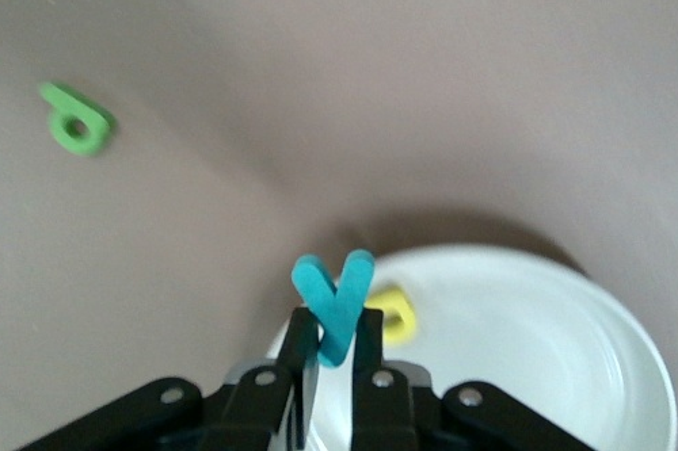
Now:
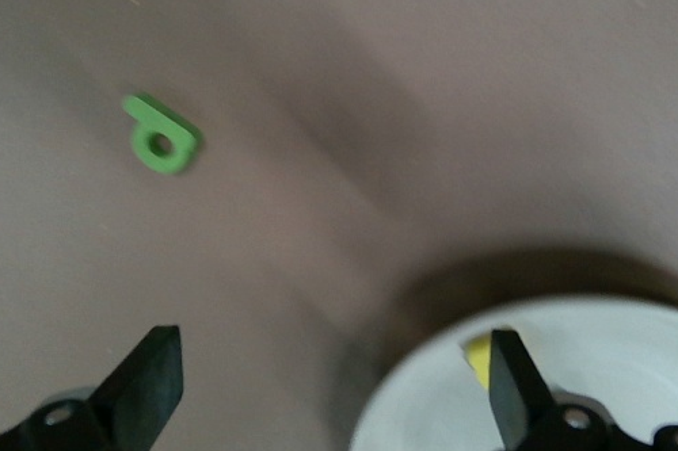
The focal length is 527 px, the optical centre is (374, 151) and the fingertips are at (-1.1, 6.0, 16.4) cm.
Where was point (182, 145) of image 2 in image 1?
[96, 128]
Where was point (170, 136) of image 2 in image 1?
[85, 120]
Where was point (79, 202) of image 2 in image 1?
[1, 184]
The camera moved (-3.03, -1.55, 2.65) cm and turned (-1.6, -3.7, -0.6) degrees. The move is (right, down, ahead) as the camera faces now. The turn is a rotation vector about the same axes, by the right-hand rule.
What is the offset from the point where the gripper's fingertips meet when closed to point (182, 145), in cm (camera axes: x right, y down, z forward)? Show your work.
Same point in image 1: (96, 128)
Lens distortion: small
With the camera's turn undone = (96, 128) rotated by (1.6, 3.7, 0.6) degrees = (138, 112)
Parallax in x = 138 - 182 = -44 px
Pixels from centre = 138 - 374 = -236 px
Depth = (focal length * move right - pixels from centre * move ahead) / parallax = (527 * (-3.03) - (-236) * 2.65) / (-44) = (-1596.81 - (-625.4)) / (-44) = -971.41 / (-44) = 22.1 cm
Right of the camera = (x - centre x) * depth / focal length = (182 - 374) * 22.1 / 527 = -8.1 cm
Down from the camera = (y - centre y) * depth / focal length = (145 - 151) * 22.1 / 527 = -0.3 cm
Offset = (right, down, depth) - fingertips = (-8.1, -0.3, 22.1) - (-1.1, 6.0, 16.4) = (-7.0, -6.3, 5.7) cm
Would closing now pinch that exact spot? no
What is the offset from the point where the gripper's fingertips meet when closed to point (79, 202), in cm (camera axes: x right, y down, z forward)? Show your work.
Same point in image 1: (1, 184)
Lens distortion: small
With the camera's turn undone = (1, 184) rotated by (1.6, 3.7, 0.6) degrees = (50, 165)
Parallax in y = 165 - 202 = -37 px
Pixels from centre = 165 - 151 = 14 px
Depth = (focal length * move down - pixels from centre * move ahead) / parallax = (527 * (-1.55) - 14 * 2.65) / (-37) = (-816.85 - 37.1) / (-37) = -853.95 / (-37) = 23.1 cm
Right of the camera ~ -13.1 cm
Down from the camera ~ 2.3 cm
Offset = (right, down, depth) - fingertips = (-13.1, 2.3, 23.1) - (-1.1, 6.0, 16.4) = (-12.0, -3.7, 6.7) cm
Would closing now pinch that exact spot? no
